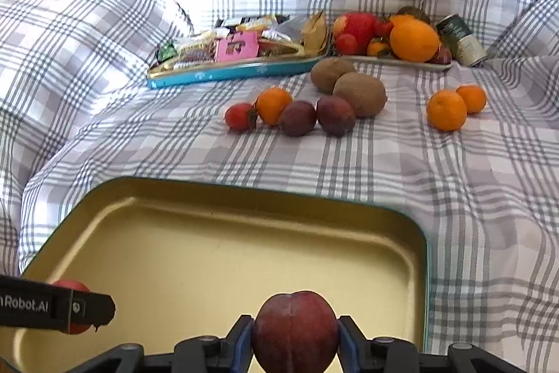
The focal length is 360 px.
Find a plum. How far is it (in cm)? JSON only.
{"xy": [294, 336], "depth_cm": 12.0}
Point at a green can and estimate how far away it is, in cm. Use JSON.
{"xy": [466, 50], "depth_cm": 48.7}
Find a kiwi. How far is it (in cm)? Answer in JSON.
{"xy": [363, 93], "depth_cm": 35.1}
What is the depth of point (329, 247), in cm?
28.1
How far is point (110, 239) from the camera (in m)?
0.302
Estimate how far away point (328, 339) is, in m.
0.123
